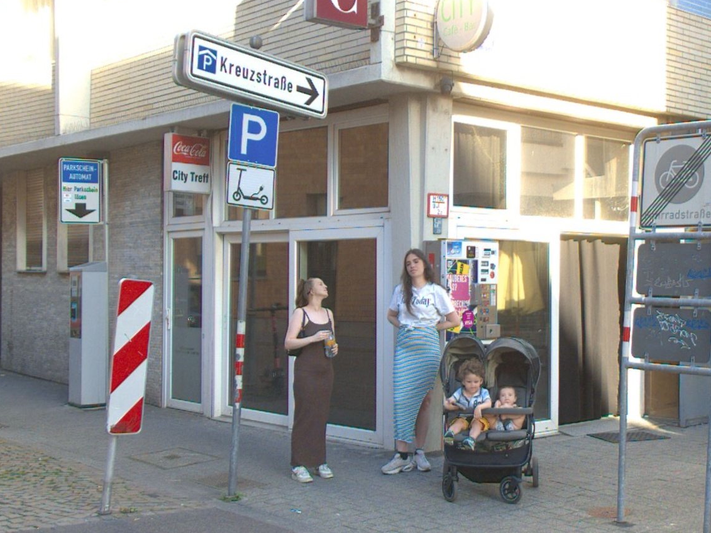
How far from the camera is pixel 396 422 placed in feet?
30.1

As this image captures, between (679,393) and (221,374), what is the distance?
199 inches

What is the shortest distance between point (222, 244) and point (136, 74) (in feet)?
8.46

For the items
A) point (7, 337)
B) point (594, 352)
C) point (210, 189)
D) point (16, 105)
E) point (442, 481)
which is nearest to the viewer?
point (442, 481)

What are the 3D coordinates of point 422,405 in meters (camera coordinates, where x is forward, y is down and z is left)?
(8.35, 1.09, -0.55)

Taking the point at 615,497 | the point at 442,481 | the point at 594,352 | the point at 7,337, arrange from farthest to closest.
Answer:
the point at 7,337 > the point at 594,352 > the point at 442,481 > the point at 615,497

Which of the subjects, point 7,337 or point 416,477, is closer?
point 416,477

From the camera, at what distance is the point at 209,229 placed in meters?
11.6

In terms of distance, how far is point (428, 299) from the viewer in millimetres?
8362

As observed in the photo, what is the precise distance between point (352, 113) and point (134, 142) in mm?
3825

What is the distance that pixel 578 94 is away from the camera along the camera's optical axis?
9.70 meters

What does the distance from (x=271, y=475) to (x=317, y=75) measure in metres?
3.59

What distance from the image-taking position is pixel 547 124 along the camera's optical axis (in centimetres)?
1015

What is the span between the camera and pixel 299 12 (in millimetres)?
10021

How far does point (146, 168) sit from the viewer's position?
41.6 ft

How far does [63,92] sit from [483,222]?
648cm

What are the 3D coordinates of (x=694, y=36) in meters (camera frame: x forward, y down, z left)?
(10.85, -2.40, -3.71)

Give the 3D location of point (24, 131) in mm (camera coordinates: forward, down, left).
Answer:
(15298, -1891, 4820)

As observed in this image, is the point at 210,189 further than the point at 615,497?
Yes

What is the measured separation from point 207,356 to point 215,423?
0.77 m

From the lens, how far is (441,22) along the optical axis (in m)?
8.52

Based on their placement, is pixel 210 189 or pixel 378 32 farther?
pixel 210 189

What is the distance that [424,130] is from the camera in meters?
8.94
